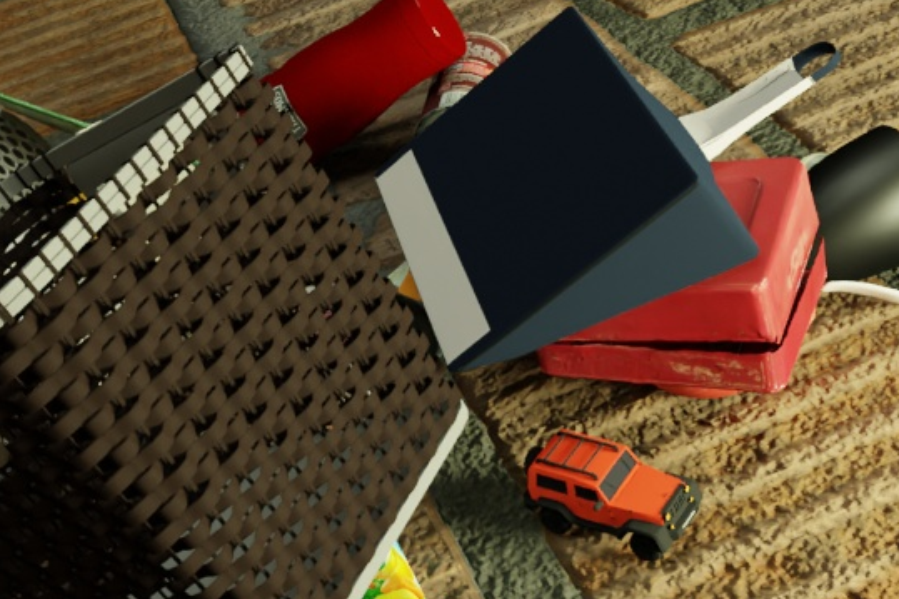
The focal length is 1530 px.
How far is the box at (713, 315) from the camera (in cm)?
92.0
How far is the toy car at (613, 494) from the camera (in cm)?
87.8
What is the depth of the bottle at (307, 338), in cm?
106.8
